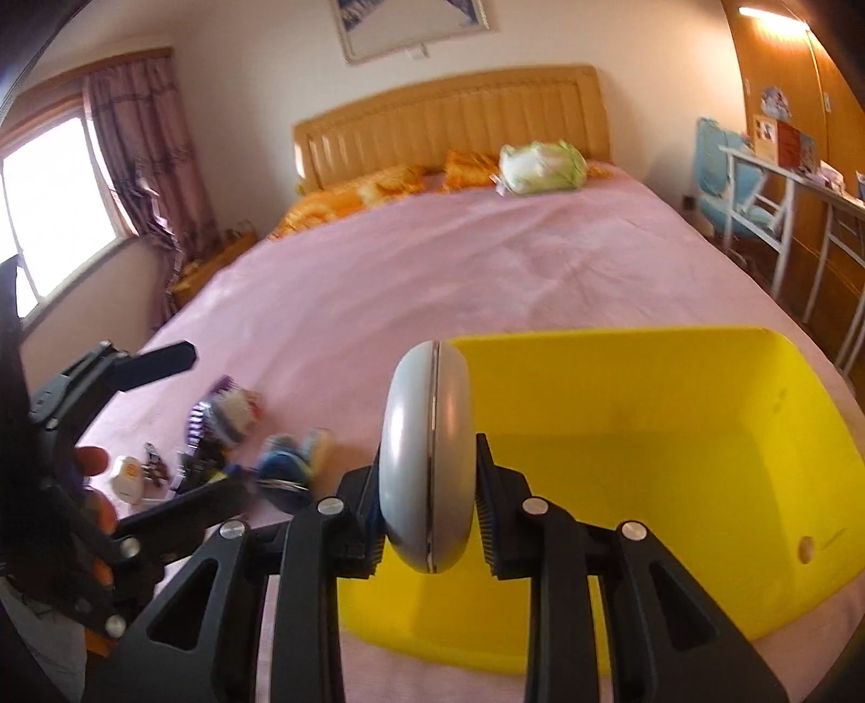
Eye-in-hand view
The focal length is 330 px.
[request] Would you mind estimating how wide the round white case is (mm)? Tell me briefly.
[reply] For the round white case, the width is 25 millimetres.
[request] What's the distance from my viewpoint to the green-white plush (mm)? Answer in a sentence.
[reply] From the look of it, the green-white plush is 945 millimetres from the camera.
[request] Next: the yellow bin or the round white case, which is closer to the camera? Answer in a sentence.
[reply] For the yellow bin versus the round white case, closer to the camera is the round white case.
